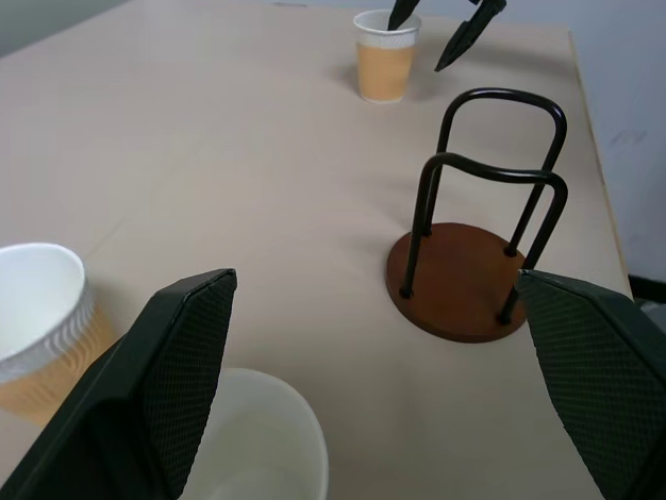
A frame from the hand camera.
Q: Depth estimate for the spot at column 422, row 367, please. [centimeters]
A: Roughly 25.3 centimeters from the viewpoint.
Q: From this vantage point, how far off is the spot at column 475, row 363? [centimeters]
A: About 25.4 centimeters.
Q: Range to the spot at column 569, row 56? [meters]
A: I'd estimate 0.558 meters.
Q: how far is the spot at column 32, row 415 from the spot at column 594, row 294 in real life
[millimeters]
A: Close to 234 millimeters.
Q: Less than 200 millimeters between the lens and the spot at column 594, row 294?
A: Yep
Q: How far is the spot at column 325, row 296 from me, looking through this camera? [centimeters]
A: About 29.2 centimeters.
